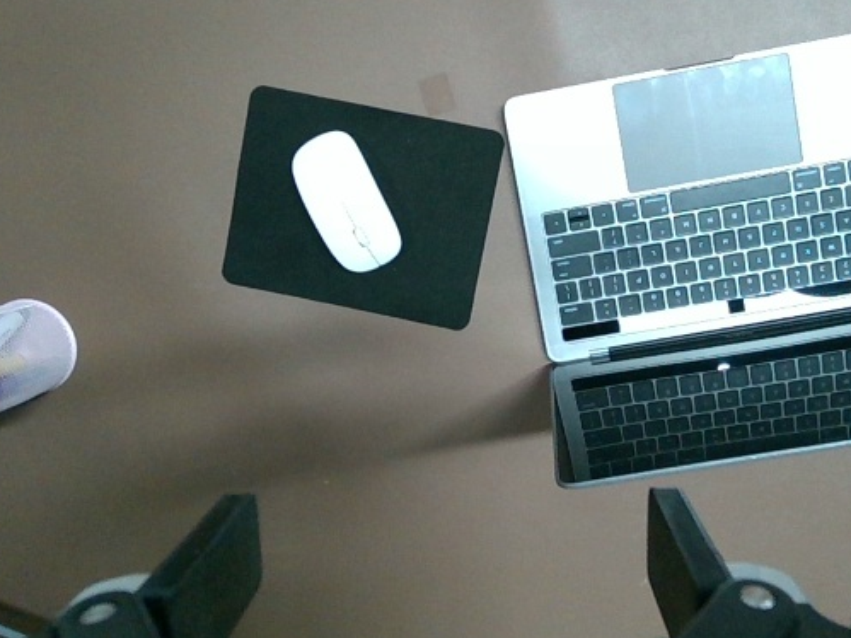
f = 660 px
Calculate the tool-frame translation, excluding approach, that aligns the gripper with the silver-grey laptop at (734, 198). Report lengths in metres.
right: 0.191, up: 0.076

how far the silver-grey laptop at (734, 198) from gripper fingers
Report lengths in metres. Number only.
0.406

